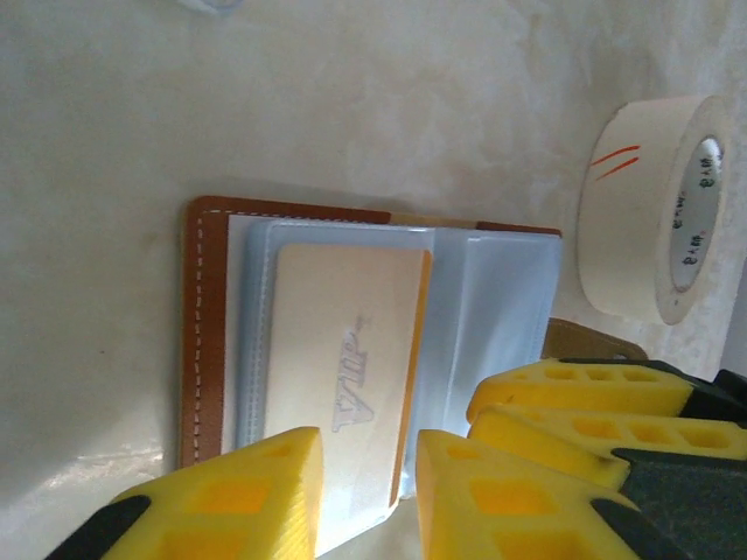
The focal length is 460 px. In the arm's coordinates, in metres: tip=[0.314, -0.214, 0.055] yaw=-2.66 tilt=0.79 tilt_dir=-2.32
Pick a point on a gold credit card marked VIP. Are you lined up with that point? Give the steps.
Gold credit card marked VIP: pixel (340, 337)
Going straight down, the gripper lands at: (290, 404)
Offset right in the picture ≈ 0.015 m
Offset up in the picture ≈ 0.014 m
Picture right, in the arm's axes = (cos(yaw), sin(yaw)) = (cos(-2.66), sin(-2.66)) = (-0.886, -0.463)
Picture up, in the arm's axes = (-sin(yaw), cos(yaw)) = (0.463, -0.886)
Move = offset right × picture right + offset up × picture up = 0.015 × (-0.886, -0.463) + 0.014 × (0.463, -0.886) = (-0.007, -0.019) m
Target = tip + move = (0.314, -0.214) + (-0.007, -0.019) = (0.307, -0.233) m
Distance to move = √((-0.007)² + (-0.019)²) = 0.02025 m
Lined up (within 0.02 m)? 0.02025 ≥ 0.02, so no
